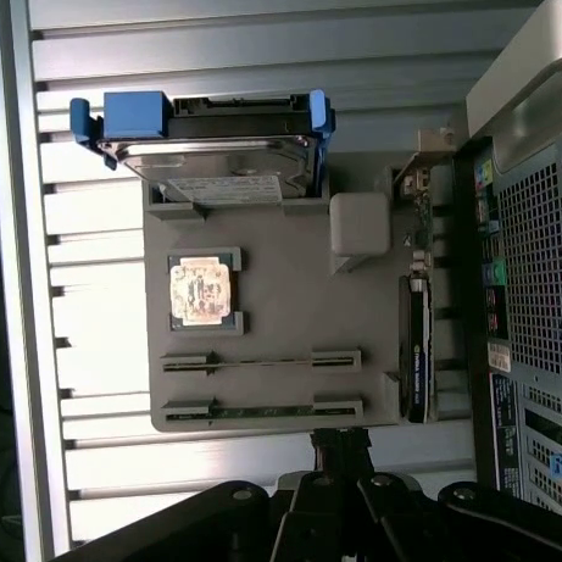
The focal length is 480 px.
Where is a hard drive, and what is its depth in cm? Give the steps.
Location: (209, 152)
Endpoints: (94, 150), (326, 148)
Size in the image = sqrt((326 - 94)^2 + (150 - 148)^2) = 232 px
Physical size: about 11.1 cm
Depth = focal length * physical size / size in the image = 480 * 11.1 / 232 = 23.0 cm
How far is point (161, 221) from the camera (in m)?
0.36
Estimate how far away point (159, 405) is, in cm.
36.2
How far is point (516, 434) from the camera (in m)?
0.35
